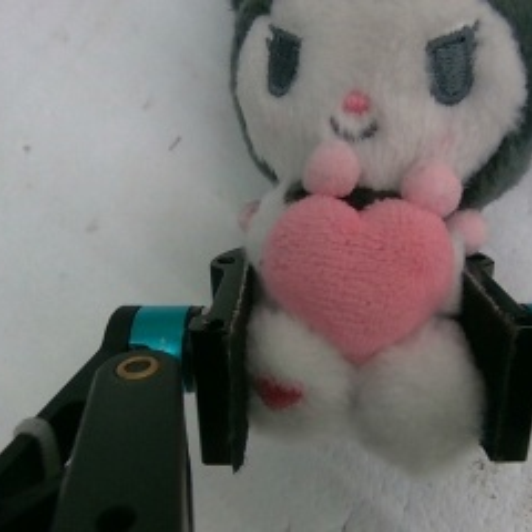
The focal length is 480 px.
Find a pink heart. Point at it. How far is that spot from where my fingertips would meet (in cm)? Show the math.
Where the fingertips would meet: at (335, 293), depth ≈ 11.2 cm
Pink heart: at (357, 267), depth ≈ 7.7 cm
Forward = object depth − fingertip depth = 7.7 − 11.2 = -3.5 cm
Right of the fingertips ≈ 0.1 cm
Down from the fingertips ≈ -0.6 cm
Total distance = √(forward² + right² + down²) = √((-3.5)² + 0.1² + (-0.6)²) = 3.6 cm
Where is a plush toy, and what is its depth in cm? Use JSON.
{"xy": [395, 91], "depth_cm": 7.9}
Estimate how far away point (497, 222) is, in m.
0.127
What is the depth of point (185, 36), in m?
0.142
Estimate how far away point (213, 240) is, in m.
0.133
